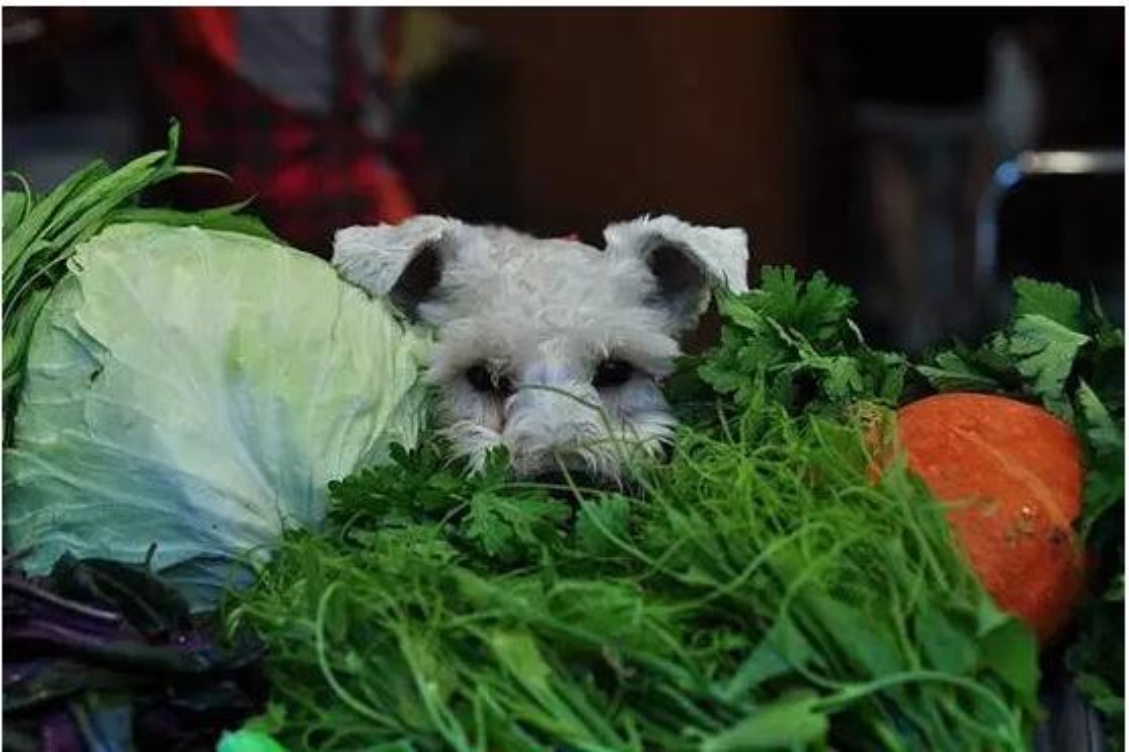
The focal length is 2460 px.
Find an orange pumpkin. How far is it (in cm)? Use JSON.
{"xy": [1006, 497], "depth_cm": 126.2}
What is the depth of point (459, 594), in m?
1.22
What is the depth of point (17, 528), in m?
1.33
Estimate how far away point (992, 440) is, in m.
1.29
